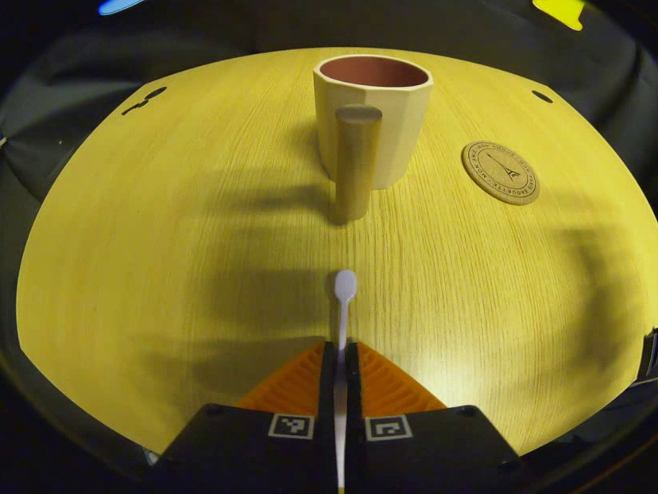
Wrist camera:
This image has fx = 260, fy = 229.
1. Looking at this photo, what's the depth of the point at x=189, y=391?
13.2 centimeters.
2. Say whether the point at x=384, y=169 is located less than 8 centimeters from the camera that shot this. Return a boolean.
False
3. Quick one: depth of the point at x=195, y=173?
21.8 centimeters.
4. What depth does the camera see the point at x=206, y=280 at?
17.0 centimeters.
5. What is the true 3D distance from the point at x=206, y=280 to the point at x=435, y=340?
16.5 centimeters.
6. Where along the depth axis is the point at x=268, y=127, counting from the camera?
24.3 centimeters.
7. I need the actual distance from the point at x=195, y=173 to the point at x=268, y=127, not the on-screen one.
9.6 centimeters.
